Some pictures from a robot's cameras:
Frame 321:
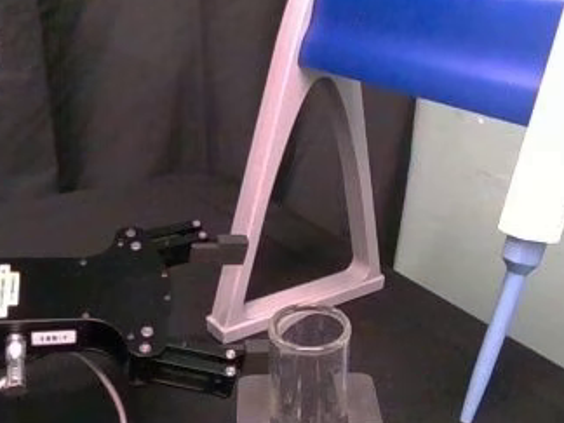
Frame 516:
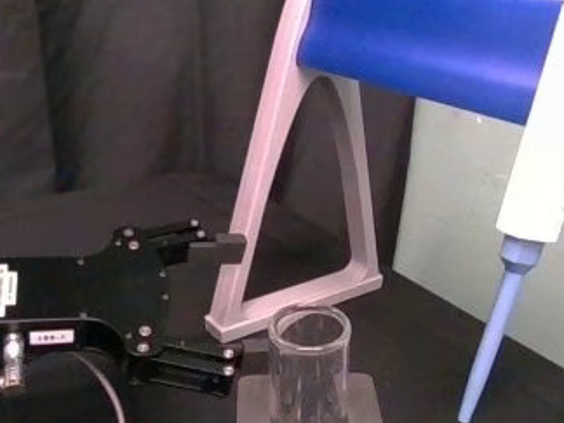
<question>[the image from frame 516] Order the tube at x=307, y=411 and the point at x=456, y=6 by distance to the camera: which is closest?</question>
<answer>The tube at x=307, y=411.</answer>
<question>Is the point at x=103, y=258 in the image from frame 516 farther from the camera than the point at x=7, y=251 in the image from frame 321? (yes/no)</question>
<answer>No.</answer>
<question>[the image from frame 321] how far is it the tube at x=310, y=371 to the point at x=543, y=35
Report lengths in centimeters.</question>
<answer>26.1 centimetres.</answer>
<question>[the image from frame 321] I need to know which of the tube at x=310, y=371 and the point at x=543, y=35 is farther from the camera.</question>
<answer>The point at x=543, y=35.</answer>
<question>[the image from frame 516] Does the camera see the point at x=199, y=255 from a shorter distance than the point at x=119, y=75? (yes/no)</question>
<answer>Yes.</answer>
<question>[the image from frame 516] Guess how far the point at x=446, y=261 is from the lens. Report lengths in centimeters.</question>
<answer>103.1 centimetres.</answer>
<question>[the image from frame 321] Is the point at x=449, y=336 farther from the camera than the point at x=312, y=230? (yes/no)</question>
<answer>No.</answer>
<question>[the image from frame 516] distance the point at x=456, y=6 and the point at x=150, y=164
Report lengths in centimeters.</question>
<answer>55.0 centimetres.</answer>
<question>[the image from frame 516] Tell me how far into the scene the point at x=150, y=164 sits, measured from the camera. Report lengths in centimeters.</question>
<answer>85.6 centimetres.</answer>
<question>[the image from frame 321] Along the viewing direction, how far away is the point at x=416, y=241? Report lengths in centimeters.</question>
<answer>107.1 centimetres.</answer>
